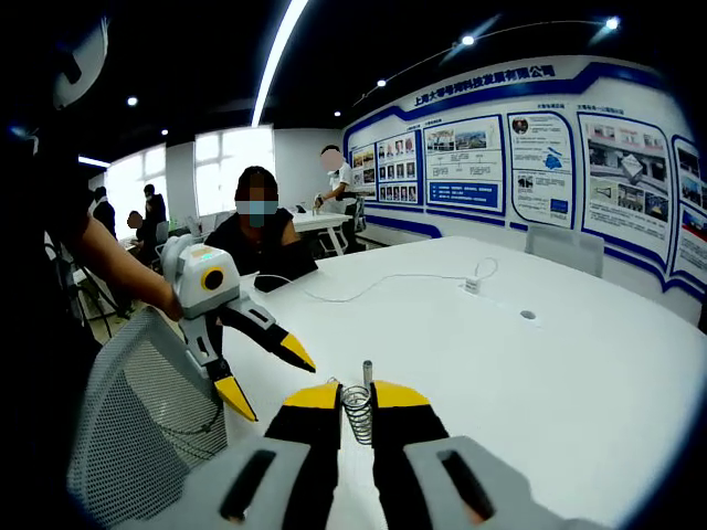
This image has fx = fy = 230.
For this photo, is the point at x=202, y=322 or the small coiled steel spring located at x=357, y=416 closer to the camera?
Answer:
the small coiled steel spring located at x=357, y=416
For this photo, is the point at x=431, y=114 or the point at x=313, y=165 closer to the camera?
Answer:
the point at x=431, y=114
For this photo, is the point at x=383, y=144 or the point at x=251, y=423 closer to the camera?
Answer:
the point at x=251, y=423
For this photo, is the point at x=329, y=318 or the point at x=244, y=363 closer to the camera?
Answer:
the point at x=244, y=363
